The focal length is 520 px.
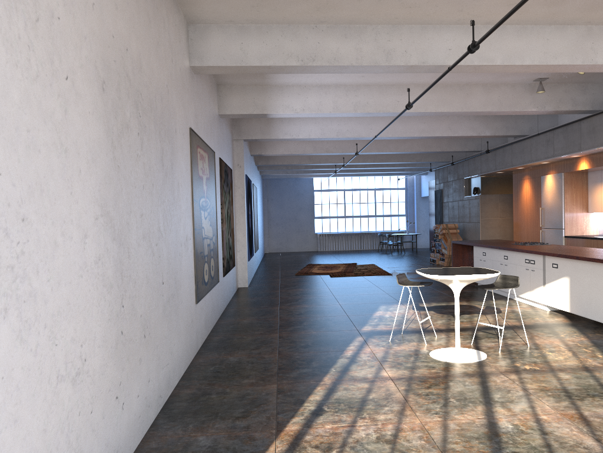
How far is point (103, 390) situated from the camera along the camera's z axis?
3027 mm

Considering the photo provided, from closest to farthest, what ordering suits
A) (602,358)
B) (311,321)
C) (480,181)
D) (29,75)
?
(29,75) < (602,358) < (311,321) < (480,181)

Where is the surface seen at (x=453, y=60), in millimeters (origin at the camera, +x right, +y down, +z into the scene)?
(1646, -2246, 6610)

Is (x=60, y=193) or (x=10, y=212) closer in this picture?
(x=10, y=212)

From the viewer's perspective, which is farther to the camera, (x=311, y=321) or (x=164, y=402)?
(x=311, y=321)

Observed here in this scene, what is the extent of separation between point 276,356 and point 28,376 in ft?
13.1

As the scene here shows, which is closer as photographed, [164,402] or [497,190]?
[164,402]

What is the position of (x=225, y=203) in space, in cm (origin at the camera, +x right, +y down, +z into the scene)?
(-187, -65, 990)

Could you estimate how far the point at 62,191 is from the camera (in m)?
2.54

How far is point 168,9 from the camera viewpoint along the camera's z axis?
520 centimetres

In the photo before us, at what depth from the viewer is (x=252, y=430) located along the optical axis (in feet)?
12.8

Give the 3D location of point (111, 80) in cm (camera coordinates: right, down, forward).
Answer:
(-136, -101, 334)

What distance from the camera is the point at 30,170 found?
222cm

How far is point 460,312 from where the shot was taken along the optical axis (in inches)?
332

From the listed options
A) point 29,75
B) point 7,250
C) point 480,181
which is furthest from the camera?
point 480,181

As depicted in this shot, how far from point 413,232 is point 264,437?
2271 centimetres

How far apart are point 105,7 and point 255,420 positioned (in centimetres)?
311

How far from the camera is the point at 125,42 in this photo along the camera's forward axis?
368 cm

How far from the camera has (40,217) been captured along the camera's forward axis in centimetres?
230

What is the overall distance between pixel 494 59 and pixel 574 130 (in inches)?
176

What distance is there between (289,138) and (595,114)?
21.0ft

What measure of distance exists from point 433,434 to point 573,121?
830cm

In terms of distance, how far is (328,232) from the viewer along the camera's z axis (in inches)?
1010
